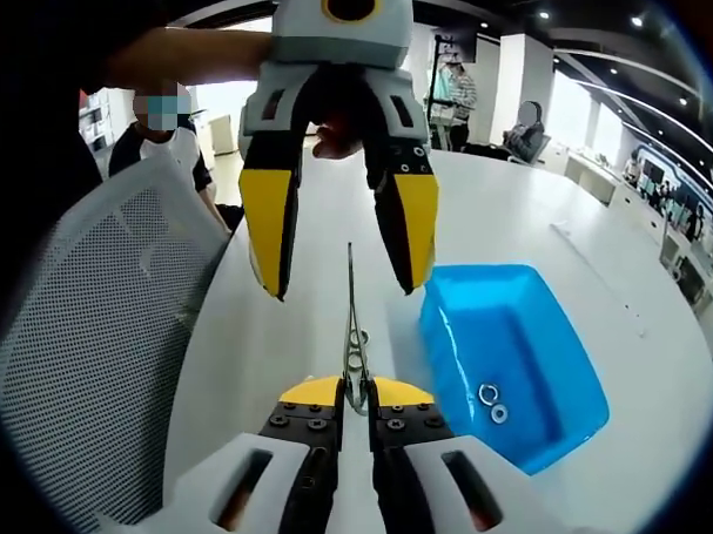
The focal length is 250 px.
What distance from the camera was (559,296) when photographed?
0.24 m

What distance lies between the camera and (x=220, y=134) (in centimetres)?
310.3

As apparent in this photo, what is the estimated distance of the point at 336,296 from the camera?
0.780 feet

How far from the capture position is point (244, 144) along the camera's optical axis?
0.09 meters

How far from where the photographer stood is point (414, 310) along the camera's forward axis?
22.7cm

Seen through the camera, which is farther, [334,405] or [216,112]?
[216,112]

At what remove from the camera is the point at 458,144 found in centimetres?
211.7

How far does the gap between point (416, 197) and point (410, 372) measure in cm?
13.8

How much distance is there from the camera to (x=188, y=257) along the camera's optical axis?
24.3cm

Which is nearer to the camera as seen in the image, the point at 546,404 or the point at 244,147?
the point at 244,147

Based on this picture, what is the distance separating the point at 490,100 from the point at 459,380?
472.7 centimetres

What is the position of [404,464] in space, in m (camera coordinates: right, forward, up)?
(0.012, 0.048, -0.051)

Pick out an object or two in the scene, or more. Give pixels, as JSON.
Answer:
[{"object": "mesh chair", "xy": [88, 320]}, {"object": "slim metal tweezers", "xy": [351, 306]}]

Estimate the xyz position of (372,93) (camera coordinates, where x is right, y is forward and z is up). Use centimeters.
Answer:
(0.8, 10.8, 9.2)

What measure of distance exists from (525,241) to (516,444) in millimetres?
312

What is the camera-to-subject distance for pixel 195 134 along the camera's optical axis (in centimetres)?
63.1

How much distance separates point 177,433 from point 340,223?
0.31m
